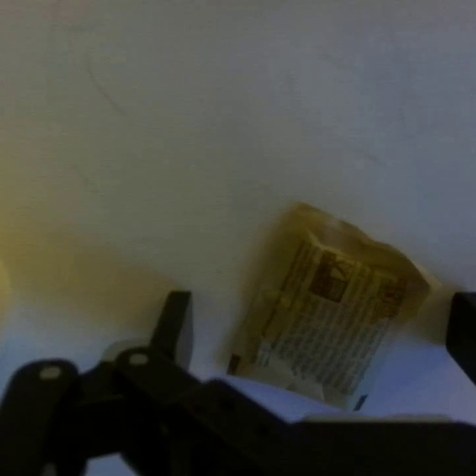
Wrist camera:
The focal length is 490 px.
> Tell me how far into the scene the tan packet sits, measured from the camera.
15.4 cm.
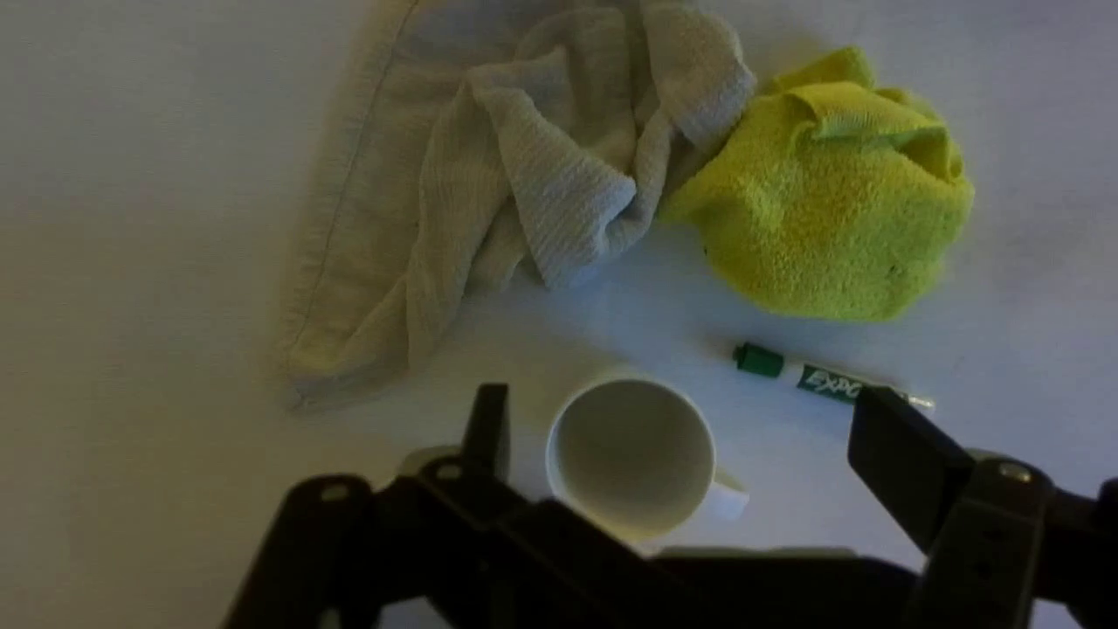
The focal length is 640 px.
> Tell me how far into the scene the grey-white cloth sits, measured from the camera.
36.1 cm.
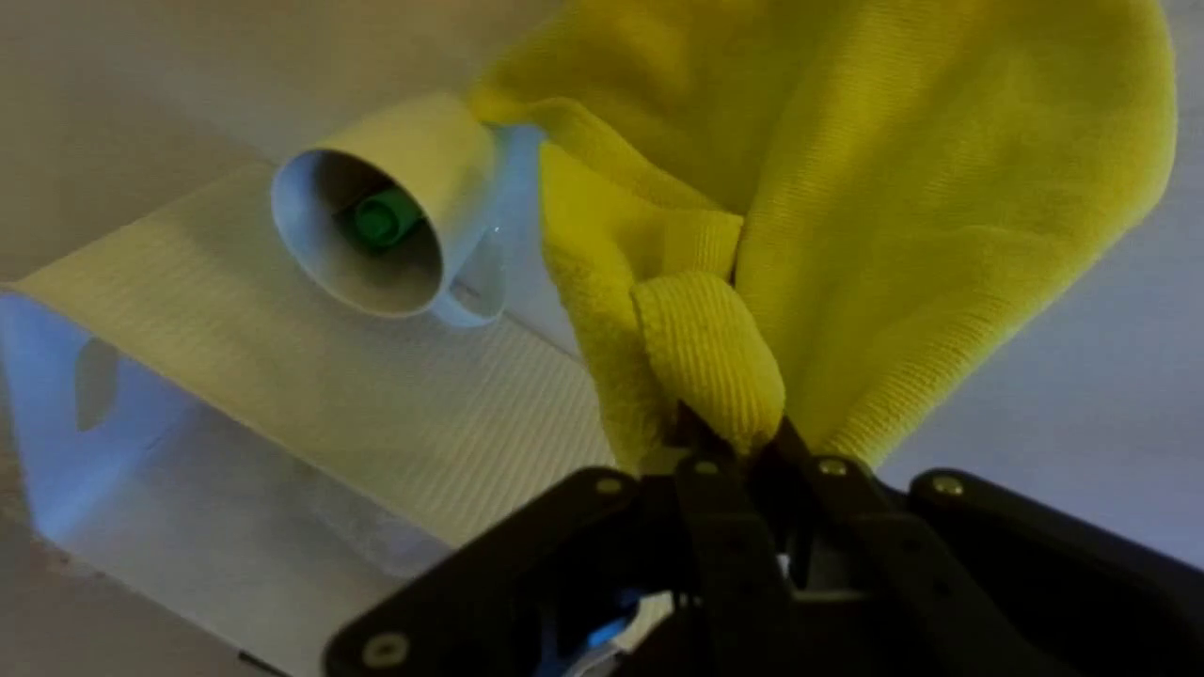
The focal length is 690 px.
> Tell me how far into the scene the mug sits, measured from the camera.
28.3 cm.
